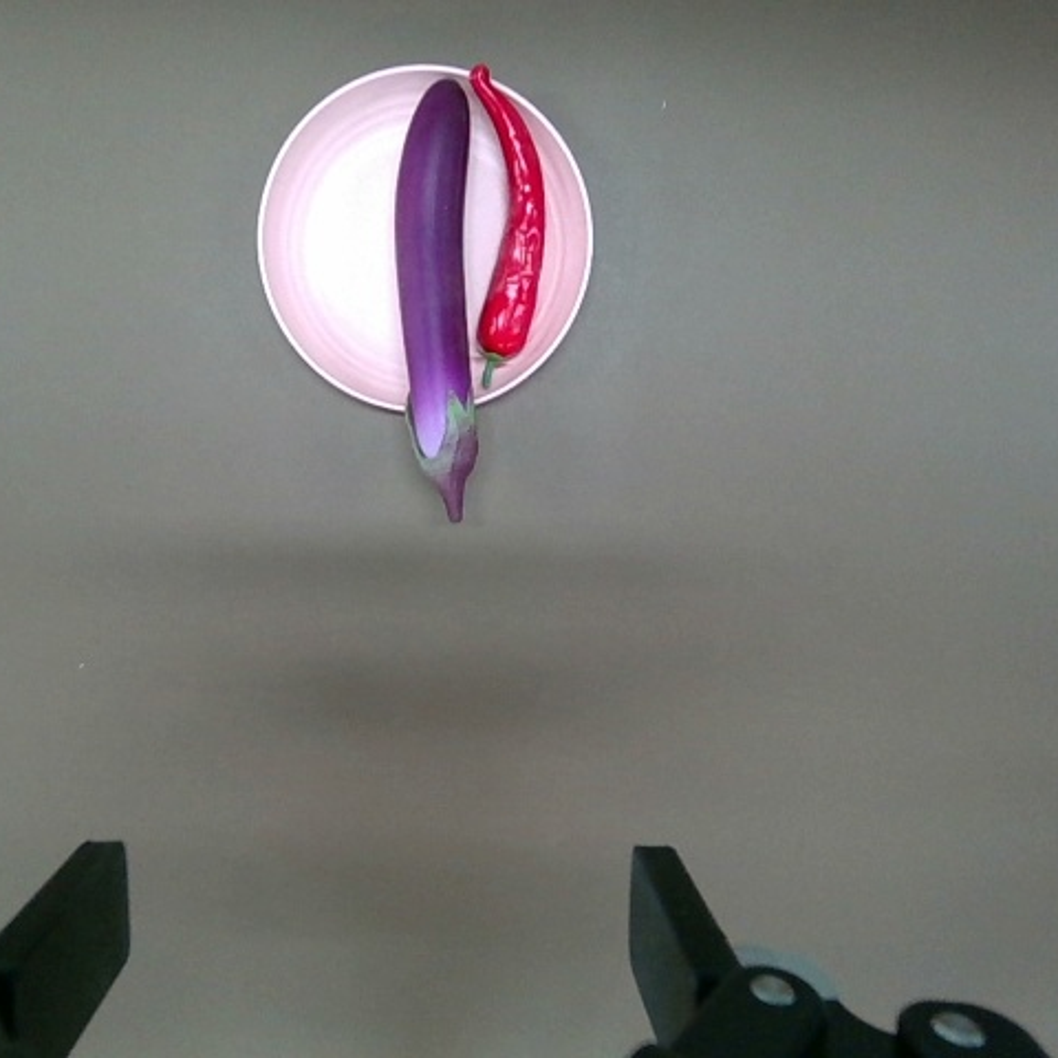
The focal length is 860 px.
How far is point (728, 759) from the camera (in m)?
0.573
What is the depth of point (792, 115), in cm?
50.7
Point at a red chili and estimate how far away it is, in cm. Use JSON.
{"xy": [510, 303], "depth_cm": 49.6}
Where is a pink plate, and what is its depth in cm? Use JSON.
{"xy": [329, 192], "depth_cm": 51.3}
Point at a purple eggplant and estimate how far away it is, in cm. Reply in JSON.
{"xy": [433, 175], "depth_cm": 47.7}
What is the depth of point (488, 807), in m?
0.581
